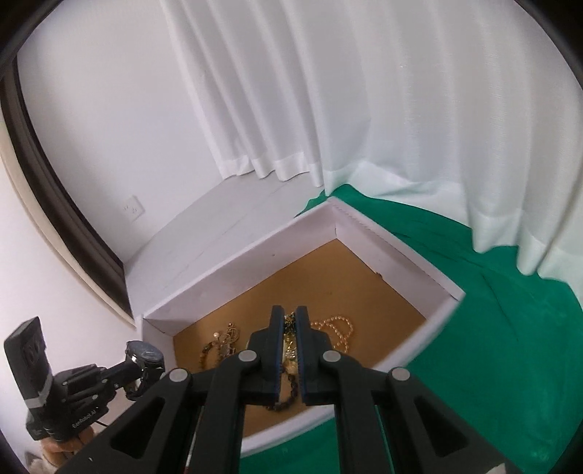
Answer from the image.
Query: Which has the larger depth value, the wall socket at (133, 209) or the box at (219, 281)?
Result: The wall socket.
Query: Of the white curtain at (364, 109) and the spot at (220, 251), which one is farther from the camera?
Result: The spot at (220, 251).
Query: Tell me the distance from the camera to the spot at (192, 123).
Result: 734 mm.
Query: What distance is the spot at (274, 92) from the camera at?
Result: 531 mm.
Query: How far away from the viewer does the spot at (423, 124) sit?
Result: 314 mm.
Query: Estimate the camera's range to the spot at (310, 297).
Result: 399 mm.
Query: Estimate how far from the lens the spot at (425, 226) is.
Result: 418 mm.
